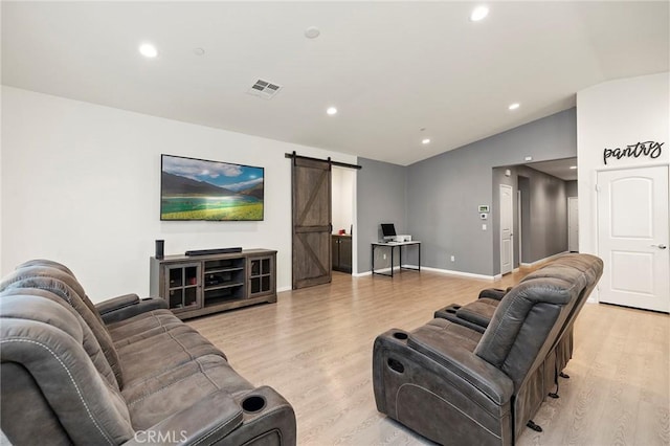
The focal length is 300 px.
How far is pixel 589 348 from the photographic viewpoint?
315cm

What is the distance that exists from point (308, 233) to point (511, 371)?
15.0 feet

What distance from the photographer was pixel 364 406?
2.17 meters

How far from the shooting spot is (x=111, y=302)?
2.42 metres

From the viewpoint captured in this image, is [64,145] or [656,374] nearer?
[656,374]

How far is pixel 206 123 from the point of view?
447 centimetres

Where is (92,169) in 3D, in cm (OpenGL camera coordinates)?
(-294, 65, -367)

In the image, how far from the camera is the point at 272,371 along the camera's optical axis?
2660 mm

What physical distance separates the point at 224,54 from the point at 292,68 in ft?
2.40

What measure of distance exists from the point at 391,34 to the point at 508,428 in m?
3.36

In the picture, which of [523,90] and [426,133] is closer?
[523,90]

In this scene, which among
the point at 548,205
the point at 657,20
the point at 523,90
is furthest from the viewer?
the point at 548,205

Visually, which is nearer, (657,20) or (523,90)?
(657,20)

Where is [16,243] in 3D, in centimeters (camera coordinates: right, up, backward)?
(-342, -22, -325)

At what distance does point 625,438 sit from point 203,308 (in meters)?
4.15

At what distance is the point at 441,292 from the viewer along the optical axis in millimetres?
5418

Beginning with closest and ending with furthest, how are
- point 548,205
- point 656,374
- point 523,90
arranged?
1. point 656,374
2. point 523,90
3. point 548,205

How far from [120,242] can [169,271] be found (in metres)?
0.76

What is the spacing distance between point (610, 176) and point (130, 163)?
6.92 m

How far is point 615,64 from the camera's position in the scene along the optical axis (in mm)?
4113

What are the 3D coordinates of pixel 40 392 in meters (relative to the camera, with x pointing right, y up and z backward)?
(-0.80, -0.46, -0.82)

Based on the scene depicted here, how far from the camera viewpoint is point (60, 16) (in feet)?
8.09

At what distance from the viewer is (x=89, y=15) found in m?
2.47
